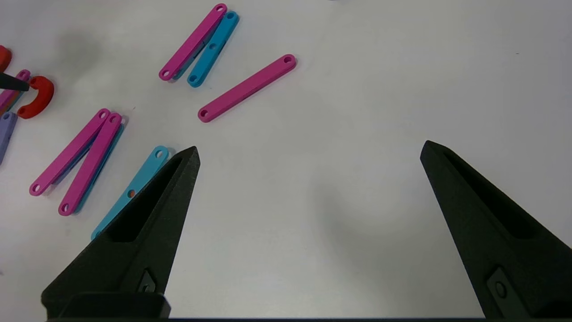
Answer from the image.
greater camera distance (the surface at column 219, row 123, the surface at column 215, row 256): The surface at column 219, row 123
the surface at column 315, row 157 depth estimate: 28.5 cm
depth order the surface at column 271, row 132 vs the surface at column 46, row 138 - farther: The surface at column 46, row 138
closer to camera (the surface at column 149, row 42 vs the surface at column 170, row 138): The surface at column 170, row 138
